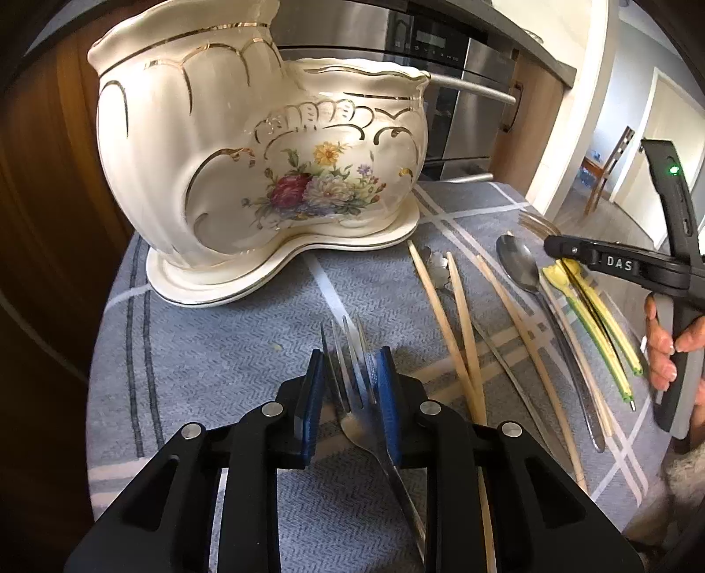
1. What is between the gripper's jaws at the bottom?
A metal fork
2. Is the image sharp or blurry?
Mostly sharp
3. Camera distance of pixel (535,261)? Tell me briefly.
Depth: 0.184 m.
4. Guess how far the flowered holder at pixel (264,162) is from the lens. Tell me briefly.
About 0.092 m from the camera.
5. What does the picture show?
A gripper reaches for a fork on a cloth-covered table with chopsticks, spoons and a floral ceramic holder, while a hand holds another gripper at the right.
